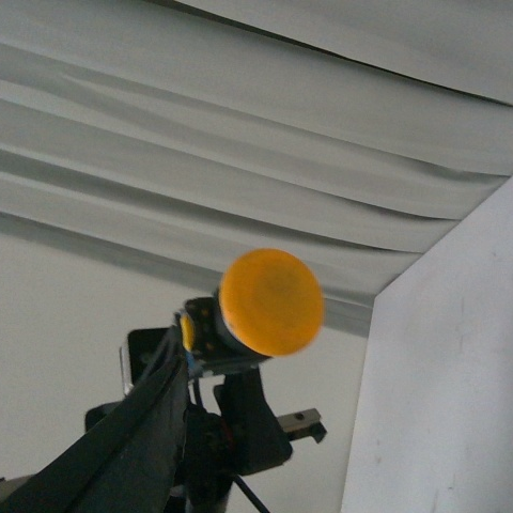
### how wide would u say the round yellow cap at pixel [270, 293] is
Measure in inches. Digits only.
1.5

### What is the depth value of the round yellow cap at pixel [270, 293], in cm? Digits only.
15.2

